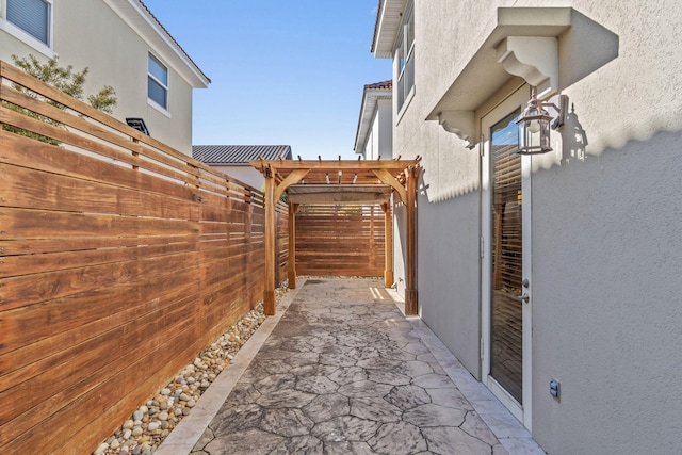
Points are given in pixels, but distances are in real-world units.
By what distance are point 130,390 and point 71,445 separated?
758mm

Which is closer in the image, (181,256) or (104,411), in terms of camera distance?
(104,411)

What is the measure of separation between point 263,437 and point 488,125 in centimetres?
388

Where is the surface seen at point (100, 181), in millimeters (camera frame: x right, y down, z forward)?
(-1870, -357, 2865)

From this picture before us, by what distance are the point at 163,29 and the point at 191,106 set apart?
3479mm

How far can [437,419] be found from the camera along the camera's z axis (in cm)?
350

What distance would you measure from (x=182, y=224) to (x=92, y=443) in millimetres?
2349

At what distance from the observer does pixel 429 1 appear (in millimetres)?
6191

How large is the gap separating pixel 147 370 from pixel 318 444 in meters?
1.84

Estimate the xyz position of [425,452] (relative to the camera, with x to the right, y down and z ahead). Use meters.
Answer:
(0.68, 1.82, 2.97)

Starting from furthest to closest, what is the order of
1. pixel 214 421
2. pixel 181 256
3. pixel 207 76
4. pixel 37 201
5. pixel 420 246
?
pixel 207 76 > pixel 420 246 > pixel 181 256 > pixel 214 421 > pixel 37 201

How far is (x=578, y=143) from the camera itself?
2424 millimetres

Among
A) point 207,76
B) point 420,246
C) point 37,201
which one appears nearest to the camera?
point 37,201

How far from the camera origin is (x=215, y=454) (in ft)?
9.61

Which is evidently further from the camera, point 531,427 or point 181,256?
point 181,256

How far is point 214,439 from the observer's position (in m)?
3.14

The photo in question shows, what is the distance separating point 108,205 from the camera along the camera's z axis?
293 cm

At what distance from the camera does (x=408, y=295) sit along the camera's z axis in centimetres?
781

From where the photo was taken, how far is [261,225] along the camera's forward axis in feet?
29.3

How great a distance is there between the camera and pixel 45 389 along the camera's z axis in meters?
2.29

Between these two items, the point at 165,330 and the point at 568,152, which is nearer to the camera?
the point at 568,152

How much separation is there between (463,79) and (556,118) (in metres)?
1.11

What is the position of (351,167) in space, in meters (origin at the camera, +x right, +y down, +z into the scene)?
(0.22, -1.27, 7.82)
